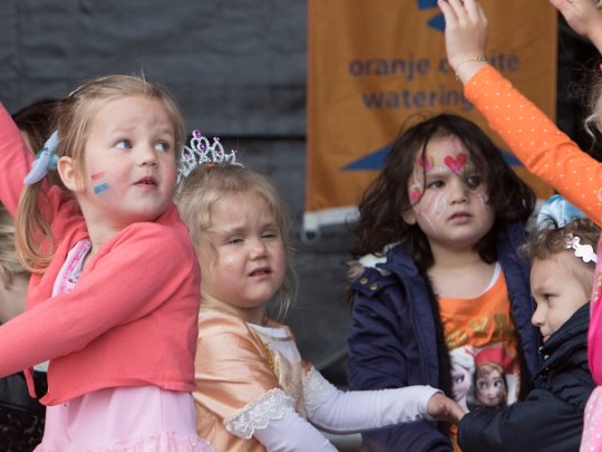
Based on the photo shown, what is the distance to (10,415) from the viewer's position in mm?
7395

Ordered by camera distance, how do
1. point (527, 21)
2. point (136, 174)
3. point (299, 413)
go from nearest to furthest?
point (136, 174) < point (299, 413) < point (527, 21)

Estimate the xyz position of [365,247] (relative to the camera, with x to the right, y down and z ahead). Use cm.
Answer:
(19, 6, 800)

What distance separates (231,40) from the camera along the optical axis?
1017 centimetres

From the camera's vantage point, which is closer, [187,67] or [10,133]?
[10,133]

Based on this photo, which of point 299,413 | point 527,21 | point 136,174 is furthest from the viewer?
point 527,21

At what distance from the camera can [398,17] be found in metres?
9.91

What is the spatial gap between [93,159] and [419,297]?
1.88m

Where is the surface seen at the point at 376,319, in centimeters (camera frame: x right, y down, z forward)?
(20, 25, 751)

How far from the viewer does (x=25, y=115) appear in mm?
7919

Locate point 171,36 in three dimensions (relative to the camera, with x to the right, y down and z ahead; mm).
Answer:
(-479, -700, 10200)

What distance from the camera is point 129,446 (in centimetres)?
546

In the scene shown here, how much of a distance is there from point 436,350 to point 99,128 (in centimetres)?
179

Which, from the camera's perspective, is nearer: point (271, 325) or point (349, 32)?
point (271, 325)

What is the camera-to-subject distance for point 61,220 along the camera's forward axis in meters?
6.15

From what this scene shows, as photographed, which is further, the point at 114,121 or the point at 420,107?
the point at 420,107

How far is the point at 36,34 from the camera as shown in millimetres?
10223

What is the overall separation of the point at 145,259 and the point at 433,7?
4.58m

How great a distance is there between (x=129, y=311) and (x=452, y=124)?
2.47m

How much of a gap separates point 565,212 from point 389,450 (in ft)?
2.55

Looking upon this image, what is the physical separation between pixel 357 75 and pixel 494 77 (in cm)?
379

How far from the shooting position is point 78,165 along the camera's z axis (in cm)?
576

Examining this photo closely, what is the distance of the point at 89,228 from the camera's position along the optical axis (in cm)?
582
